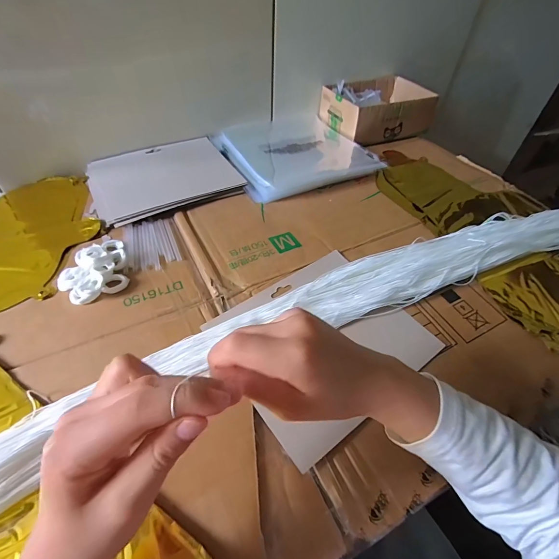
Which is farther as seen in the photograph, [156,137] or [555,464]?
[156,137]

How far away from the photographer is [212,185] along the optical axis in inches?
19.49

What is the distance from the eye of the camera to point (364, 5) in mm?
608

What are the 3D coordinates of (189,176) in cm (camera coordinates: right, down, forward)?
(-13.8, -15.9, 50.4)

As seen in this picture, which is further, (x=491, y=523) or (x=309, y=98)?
(x=309, y=98)

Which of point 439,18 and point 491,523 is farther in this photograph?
point 439,18

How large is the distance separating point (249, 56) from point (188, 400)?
72.0 centimetres

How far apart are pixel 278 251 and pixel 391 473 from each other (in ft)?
0.850

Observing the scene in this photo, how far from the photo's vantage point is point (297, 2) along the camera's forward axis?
562mm

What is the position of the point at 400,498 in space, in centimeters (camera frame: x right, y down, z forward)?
(9.4, 16.9, 25.3)

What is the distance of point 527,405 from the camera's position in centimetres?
30.8

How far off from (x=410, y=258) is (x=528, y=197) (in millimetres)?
305

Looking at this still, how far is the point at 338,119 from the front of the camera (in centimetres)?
61.7

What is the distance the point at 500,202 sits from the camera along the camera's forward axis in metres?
0.498

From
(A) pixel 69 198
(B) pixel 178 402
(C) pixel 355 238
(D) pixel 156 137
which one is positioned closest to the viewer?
(B) pixel 178 402

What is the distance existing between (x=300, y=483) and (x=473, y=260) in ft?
1.023

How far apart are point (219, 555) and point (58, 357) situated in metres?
0.218

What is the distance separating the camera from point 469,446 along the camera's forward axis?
0.194 metres

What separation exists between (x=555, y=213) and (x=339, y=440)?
17.06 inches

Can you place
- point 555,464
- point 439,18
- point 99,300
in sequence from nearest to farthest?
point 555,464, point 99,300, point 439,18

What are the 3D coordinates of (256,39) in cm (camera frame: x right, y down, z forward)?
(-4.5, -46.5, 63.1)

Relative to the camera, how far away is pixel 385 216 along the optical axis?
0.465 meters

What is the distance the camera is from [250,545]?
226 millimetres
